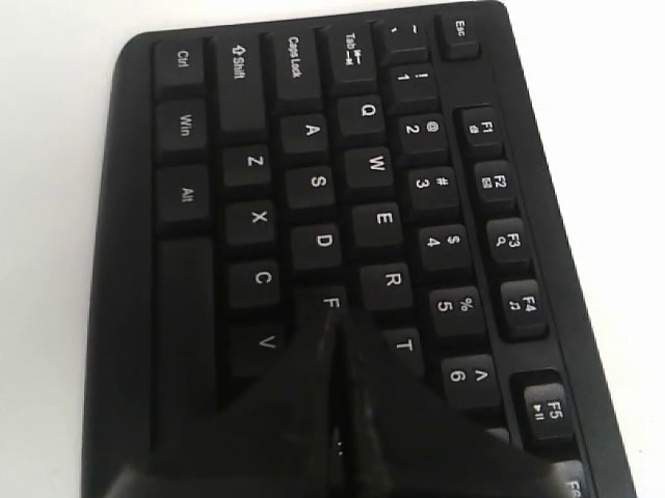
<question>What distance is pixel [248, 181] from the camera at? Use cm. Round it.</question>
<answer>approx. 16 cm</answer>
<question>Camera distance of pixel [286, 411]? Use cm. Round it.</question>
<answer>approx. 7 cm</answer>
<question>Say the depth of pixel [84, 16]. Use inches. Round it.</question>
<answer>approx. 8 in</answer>
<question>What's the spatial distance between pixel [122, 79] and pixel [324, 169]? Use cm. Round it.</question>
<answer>approx. 8 cm</answer>
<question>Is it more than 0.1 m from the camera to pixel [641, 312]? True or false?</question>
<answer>true</answer>
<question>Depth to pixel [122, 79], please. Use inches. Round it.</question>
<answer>approx. 7 in</answer>
